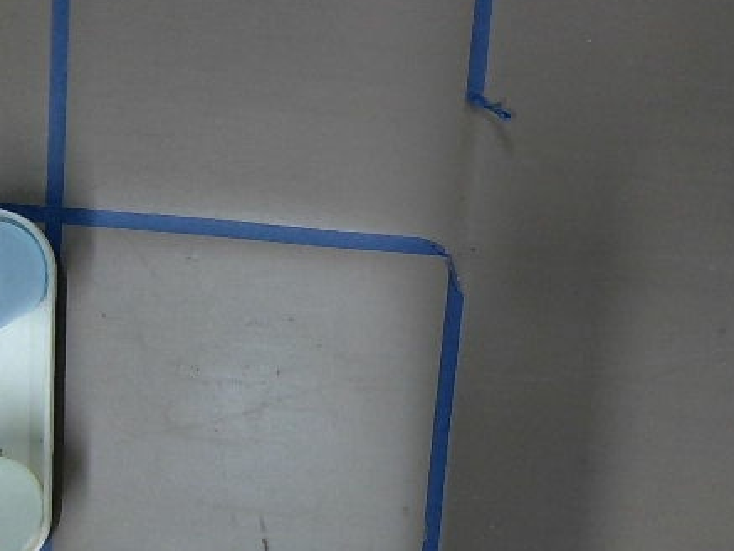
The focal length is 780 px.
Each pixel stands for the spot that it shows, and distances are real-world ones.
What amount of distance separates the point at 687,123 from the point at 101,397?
382 mm

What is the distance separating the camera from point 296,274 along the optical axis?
0.464 meters

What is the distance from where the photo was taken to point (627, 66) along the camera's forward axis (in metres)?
0.438

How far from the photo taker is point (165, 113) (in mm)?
459

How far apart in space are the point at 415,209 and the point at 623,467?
0.660 ft

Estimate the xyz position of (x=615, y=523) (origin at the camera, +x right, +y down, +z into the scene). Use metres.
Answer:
(0.152, 0.152, 0.466)

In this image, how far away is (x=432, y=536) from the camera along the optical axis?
0.475m

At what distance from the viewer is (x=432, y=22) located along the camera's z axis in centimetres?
44.3

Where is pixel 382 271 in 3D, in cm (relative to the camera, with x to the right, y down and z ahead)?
(0.9, -0.2, 46.0)

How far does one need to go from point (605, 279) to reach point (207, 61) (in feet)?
0.860

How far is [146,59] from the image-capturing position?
0.456m

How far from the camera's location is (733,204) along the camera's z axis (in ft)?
1.451

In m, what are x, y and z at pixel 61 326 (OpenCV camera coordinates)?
(-0.183, 0.031, 0.478)

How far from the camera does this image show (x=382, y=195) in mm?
455

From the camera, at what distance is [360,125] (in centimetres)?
45.2

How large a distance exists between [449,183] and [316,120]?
3.33 inches

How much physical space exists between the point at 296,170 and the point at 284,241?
0.137 feet

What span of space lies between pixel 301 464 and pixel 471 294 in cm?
14.7
